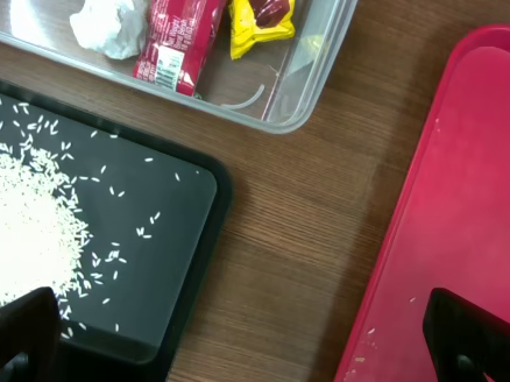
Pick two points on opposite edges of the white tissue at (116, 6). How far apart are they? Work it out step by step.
Real span ≈ 3.9 cm
Edges: (85, 0), (146, 13)
Span in the image = √((146 − 85)² + (13 − 0)²) = 62 px
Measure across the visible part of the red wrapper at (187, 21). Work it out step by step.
Real span ≈ 4.7 cm
Edges: (149, 10), (216, 30)
Span in the image = √((216 − 149)² + (30 − 10)²) = 70 px
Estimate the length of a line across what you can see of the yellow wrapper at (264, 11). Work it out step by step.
Real span ≈ 4.6 cm
Edges: (229, 11), (292, 11)
Span in the image = 292 − 229 = 63 px
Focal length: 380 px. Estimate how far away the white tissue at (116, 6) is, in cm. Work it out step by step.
Distance = focal length × real span / span in the image = 380 × 3.9 / 62 = 23.9 cm
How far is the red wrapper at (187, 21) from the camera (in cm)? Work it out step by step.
Distance = focal length × real span / span in the image = 380 × 4.7 / 70 = 25.5 cm
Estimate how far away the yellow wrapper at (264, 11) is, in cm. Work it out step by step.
Distance = focal length × real span / span in the image = 380 × 4.6 / 63 = 27.7 cm
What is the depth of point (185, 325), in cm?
29.4
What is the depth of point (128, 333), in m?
0.294
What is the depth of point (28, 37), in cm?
28.4
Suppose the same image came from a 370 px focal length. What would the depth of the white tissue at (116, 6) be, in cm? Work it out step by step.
Distance = focal length × real span / span in the image = 370 × 3.9 / 62 = 23.3 cm
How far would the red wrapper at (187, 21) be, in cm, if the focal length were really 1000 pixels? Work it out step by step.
Distance = focal length × real span / span in the image = 1000 × 4.7 / 70 = 67.1 cm
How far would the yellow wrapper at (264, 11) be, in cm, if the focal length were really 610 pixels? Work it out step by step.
Distance = focal length × real span / span in the image = 610 × 4.6 / 63 = 44.5 cm
